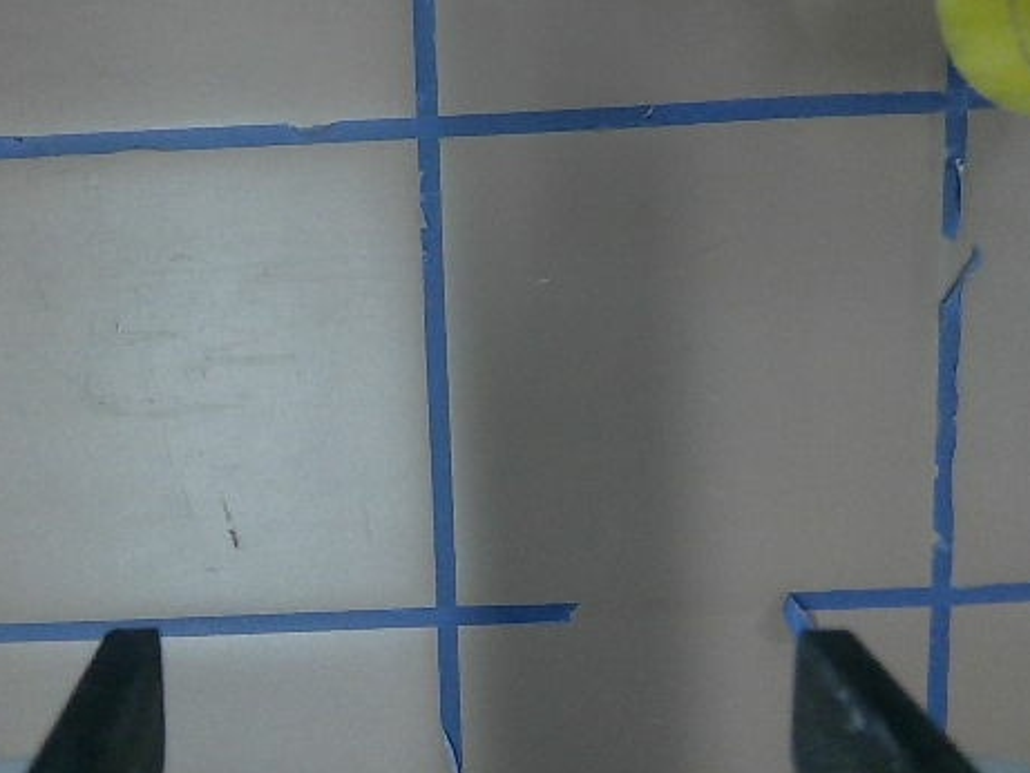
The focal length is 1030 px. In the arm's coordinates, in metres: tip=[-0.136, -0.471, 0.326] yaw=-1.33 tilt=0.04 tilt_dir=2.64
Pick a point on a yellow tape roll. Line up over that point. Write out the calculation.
Yellow tape roll: pixel (1002, 34)
Where the gripper would land: (434, 311)
Error right in the picture ≈ 0.210 m
Error up in the picture ≈ 0.116 m
Picture right, in the arm's axes = (cos(yaw), sin(yaw)) = (cos(-1.33), sin(-1.33)) = (0.238, -0.971)
Picture up, in the arm's axes = (-sin(yaw), cos(yaw)) = (0.971, 0.238)
Move = error right · picture right + error up · picture up = 0.210 · (0.238, -0.971) + 0.116 · (0.971, 0.238) = (0.163, -0.176) m
Target = tip + move = (-0.136, -0.471) + (0.163, -0.176) = (0.027, -0.647) m
Distance to move = √(0.163² + (-0.176)²) = 0.240 m
Lined up already (within 0.02 m)? 0.240 ≥ 0.02, so no
